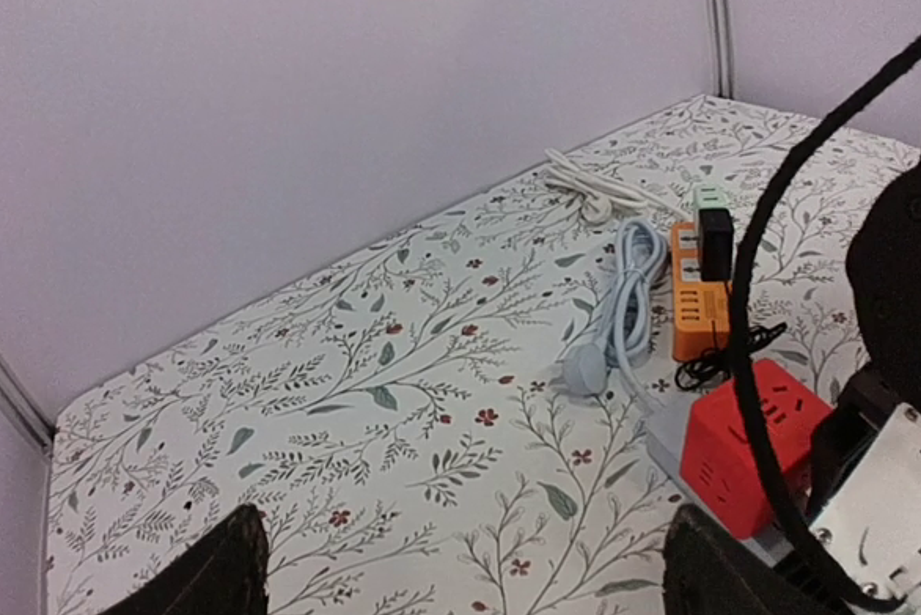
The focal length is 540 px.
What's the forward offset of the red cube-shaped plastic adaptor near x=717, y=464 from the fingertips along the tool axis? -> 10.4 cm
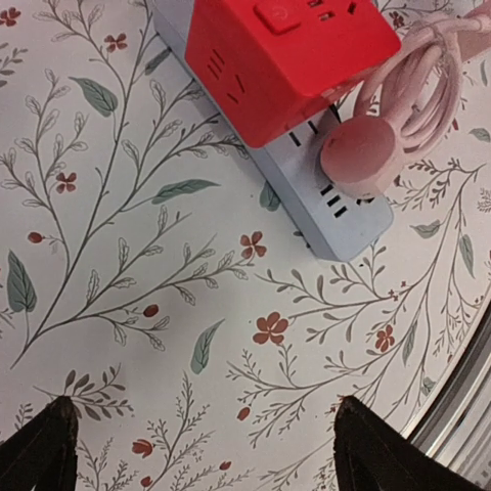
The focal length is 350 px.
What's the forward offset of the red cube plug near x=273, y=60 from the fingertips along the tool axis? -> 4.9 cm
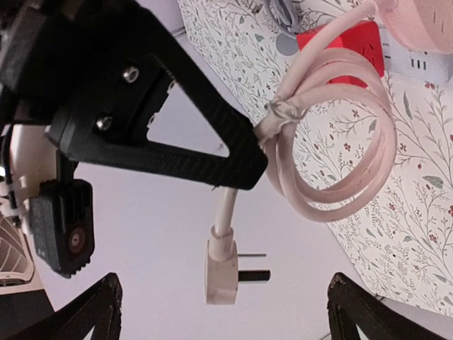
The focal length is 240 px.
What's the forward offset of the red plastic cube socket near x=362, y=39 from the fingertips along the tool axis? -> 13.5 cm
